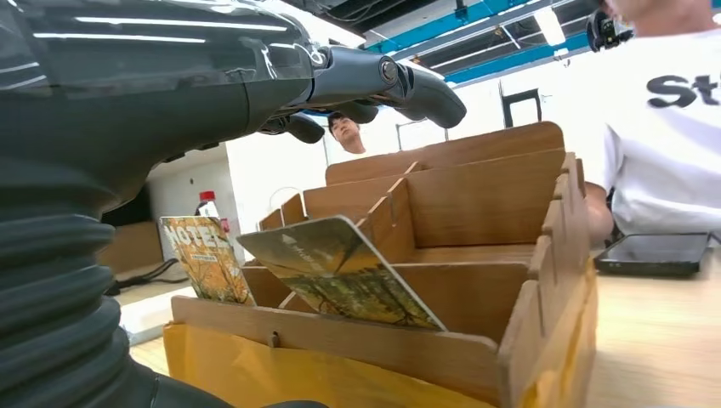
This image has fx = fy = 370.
How far off is pixel (432, 352) from whoever took this picture?
(A) 220 mm
(B) 460 mm
(C) 106 mm
=> (C) 106 mm
How far off is pixel (228, 342) from whoever took this picture?
(A) 1833 mm
(B) 834 mm
(C) 380 mm
(D) 173 mm
=> (D) 173 mm
How far off is pixel (272, 349) from whoever took this picture?
(A) 17 mm
(B) 35 mm
(C) 152 mm
(D) 73 mm
=> (C) 152 mm
How far off is pixel (372, 380) from whoever took this picture?
(A) 45 mm
(B) 120 mm
(C) 74 mm
=> (B) 120 mm
How far off is pixel (226, 371) from whoever took this picture?
(A) 309 mm
(B) 174 mm
=> (B) 174 mm
How far off is pixel (457, 371) from whoever took this picture?
(A) 101 mm
(B) 209 mm
=> (A) 101 mm
For this image, is pixel (495, 139) less than 100 mm away from the camera?
(A) Yes
(B) No
=> (B) No
